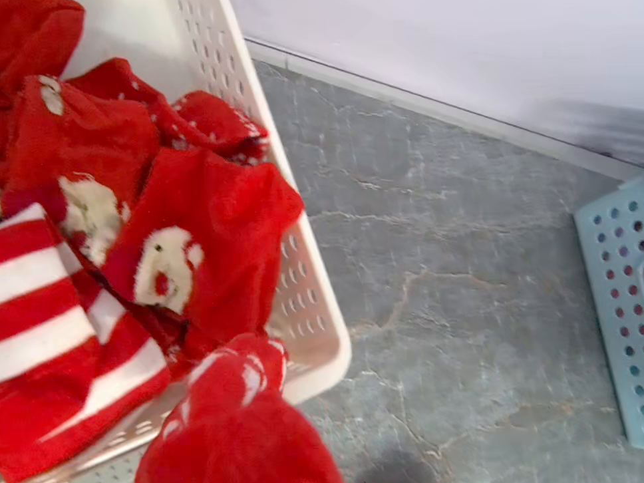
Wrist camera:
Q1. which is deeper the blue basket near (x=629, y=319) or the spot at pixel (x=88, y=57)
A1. blue basket near (x=629, y=319)

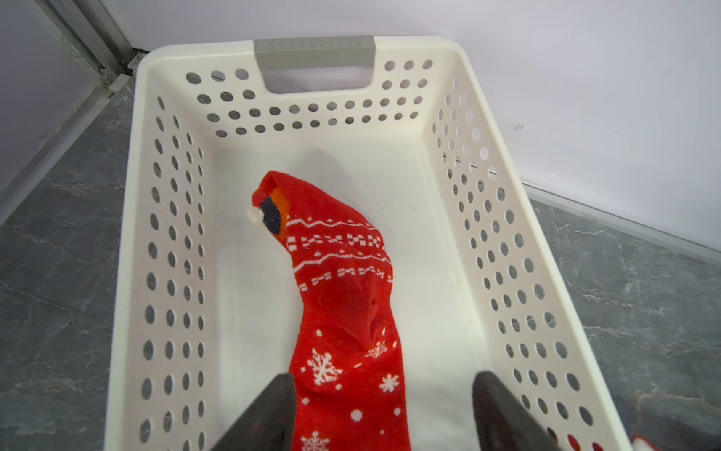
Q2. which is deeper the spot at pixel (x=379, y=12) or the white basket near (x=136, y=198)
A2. spot at pixel (x=379, y=12)

